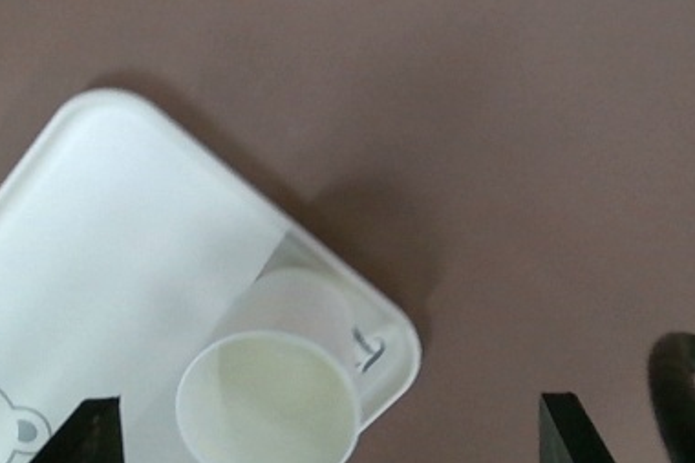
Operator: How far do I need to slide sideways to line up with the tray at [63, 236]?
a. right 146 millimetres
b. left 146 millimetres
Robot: b
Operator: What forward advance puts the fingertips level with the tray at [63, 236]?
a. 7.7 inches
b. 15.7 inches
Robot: a
